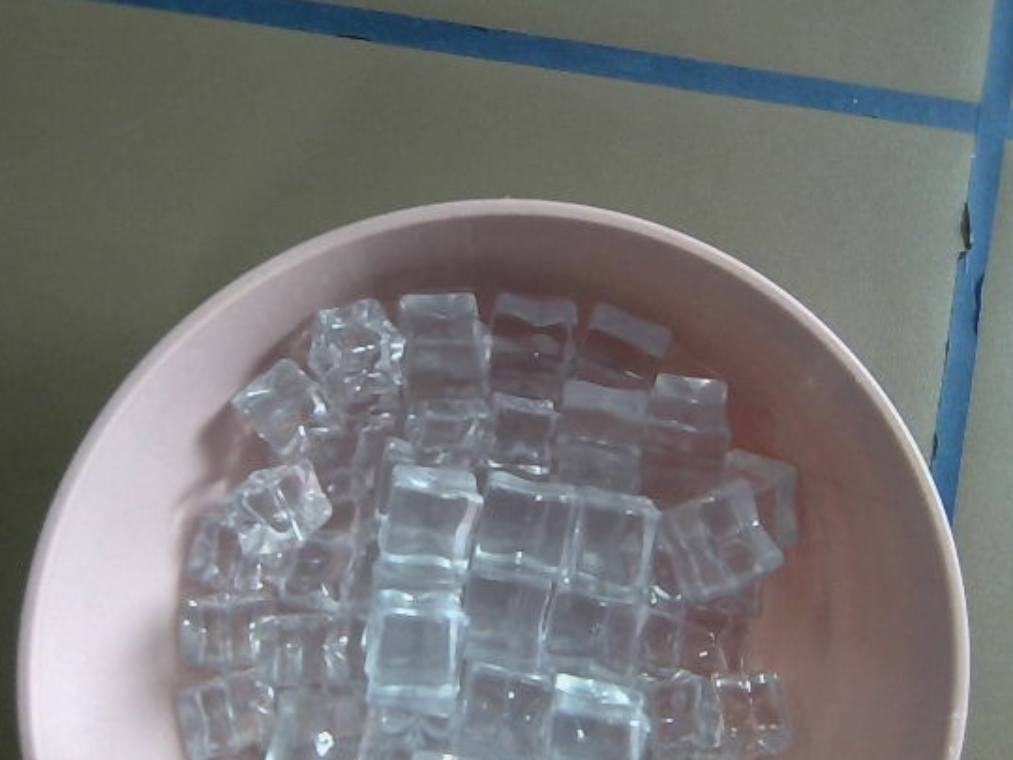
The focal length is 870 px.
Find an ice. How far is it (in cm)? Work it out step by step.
Pixel: (595, 736)
Edges: (546, 731), (644, 747)
Size in pixels = √((644 - 546)² + (747 - 731)²) = 99 px
Physical size ≈ 2.7 cm
Depth = focal length · physical size / size in pixels = 870 · 2.7 / 99 = 23.7 cm
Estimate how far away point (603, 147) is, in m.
0.283
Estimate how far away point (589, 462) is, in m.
0.230
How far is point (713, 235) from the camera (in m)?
0.285
